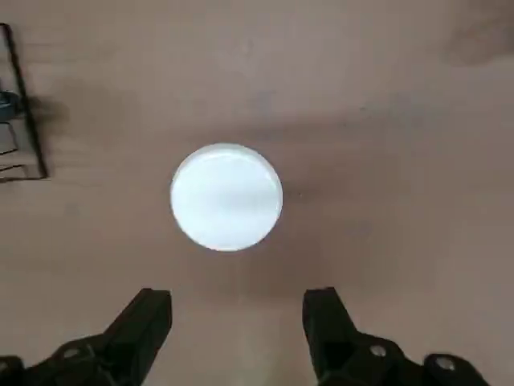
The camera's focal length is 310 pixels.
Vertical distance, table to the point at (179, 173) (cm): 1.8
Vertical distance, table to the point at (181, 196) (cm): 2.3
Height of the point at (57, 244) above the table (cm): 0.0
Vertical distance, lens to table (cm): 48.8
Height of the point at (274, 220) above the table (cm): 1.9
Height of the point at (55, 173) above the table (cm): 0.0
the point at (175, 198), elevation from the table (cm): 2.1
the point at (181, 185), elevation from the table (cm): 2.3
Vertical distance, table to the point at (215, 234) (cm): 2.4
